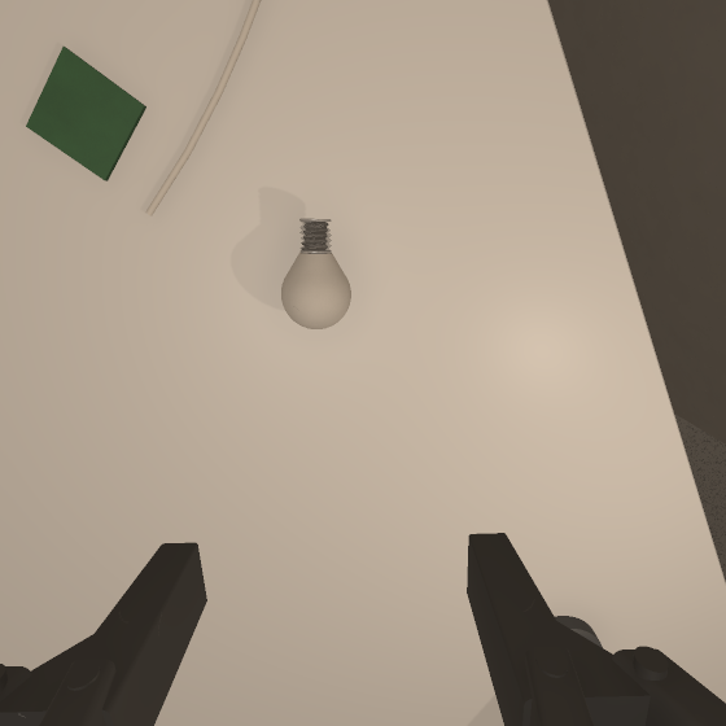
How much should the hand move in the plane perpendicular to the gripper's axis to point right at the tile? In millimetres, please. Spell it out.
Left by two hundred nine millimetres, up by one hundred sixty-one millimetres.
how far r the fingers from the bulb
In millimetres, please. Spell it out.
Two hundred sixty-seven millimetres.
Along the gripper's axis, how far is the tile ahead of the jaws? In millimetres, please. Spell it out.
Three hundred five millimetres.
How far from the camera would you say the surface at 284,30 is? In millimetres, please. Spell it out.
Three hundred forty-six millimetres.
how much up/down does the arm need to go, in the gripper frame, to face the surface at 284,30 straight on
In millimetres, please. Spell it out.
Up by two hundred twenty millimetres.
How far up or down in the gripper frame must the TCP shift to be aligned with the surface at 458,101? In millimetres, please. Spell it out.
Up by one hundred seventy-two millimetres.
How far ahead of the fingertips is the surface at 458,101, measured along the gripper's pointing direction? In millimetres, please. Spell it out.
Three hundred seventeen millimetres.
